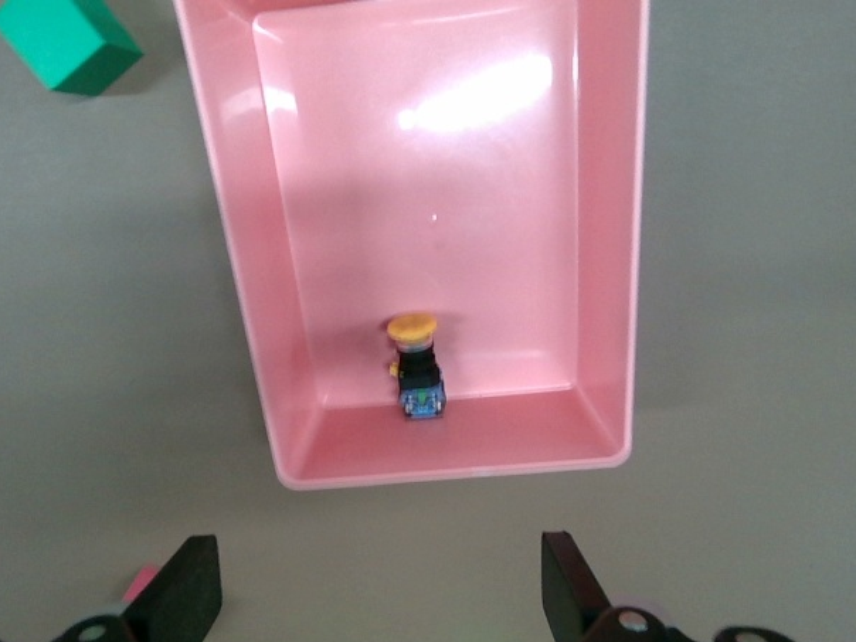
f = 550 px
If a divider is placed between the green cube at (67, 43) and the button at (417, 369), on which side of it in the image does the button at (417, 369) end up, left or right? right
Trimming a strip off just one side edge, which side, right or left, would you crop to cut out the button at (417, 369) but keep the green cube at (67, 43)? right
